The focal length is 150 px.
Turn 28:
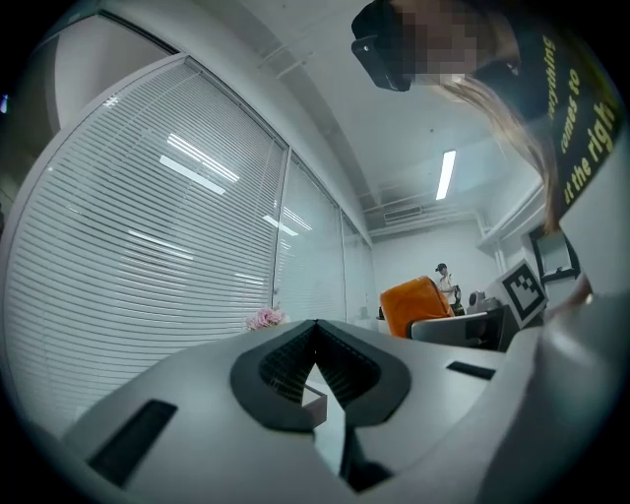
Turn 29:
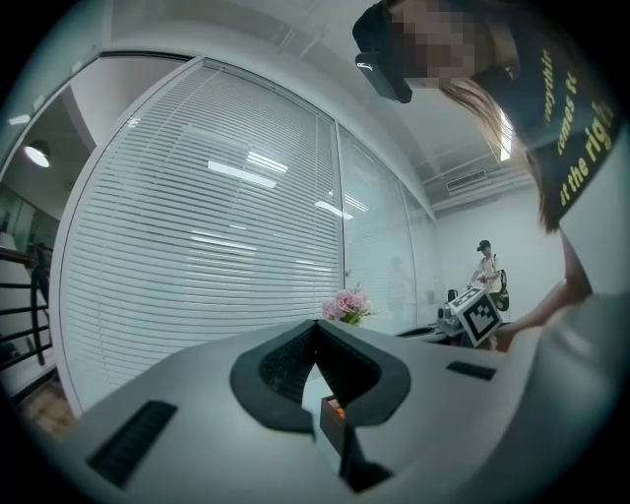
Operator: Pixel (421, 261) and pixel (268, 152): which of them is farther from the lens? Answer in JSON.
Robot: {"result": "pixel (421, 261)"}
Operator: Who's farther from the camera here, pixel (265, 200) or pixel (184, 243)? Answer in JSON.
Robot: {"result": "pixel (265, 200)"}
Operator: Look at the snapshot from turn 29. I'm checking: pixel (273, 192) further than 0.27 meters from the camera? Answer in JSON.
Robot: {"result": true}
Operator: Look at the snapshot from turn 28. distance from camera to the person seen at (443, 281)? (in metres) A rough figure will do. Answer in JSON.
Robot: {"result_m": 2.7}
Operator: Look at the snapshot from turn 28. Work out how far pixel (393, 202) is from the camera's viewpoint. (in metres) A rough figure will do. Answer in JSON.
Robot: {"result_m": 3.1}
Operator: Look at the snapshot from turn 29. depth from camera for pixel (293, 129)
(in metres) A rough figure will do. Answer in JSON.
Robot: {"result_m": 0.7}
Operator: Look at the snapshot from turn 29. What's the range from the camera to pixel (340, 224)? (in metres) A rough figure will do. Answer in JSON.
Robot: {"result_m": 0.8}
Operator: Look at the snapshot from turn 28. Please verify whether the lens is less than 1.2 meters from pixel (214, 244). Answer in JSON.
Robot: {"result": true}
